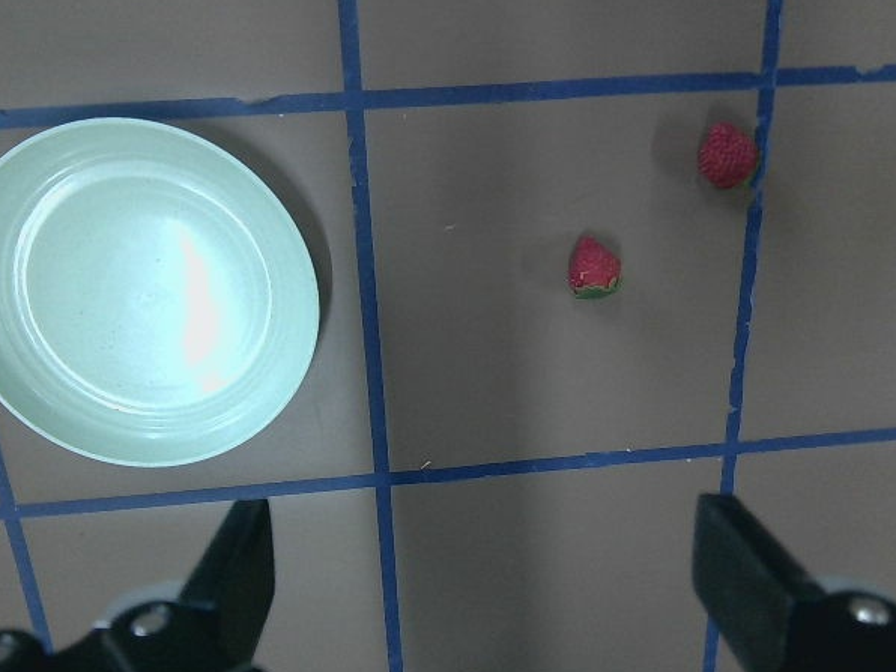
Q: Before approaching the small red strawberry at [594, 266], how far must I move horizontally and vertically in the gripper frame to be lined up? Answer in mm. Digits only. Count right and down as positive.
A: 77, -29
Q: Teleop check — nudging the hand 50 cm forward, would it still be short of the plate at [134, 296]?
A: no
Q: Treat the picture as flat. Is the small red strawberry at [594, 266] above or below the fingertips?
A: above
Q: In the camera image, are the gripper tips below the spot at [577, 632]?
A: no
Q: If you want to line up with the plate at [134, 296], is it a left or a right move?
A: left
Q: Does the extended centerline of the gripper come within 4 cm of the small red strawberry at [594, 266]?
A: no
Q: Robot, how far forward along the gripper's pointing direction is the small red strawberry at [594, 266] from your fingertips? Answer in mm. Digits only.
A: 260
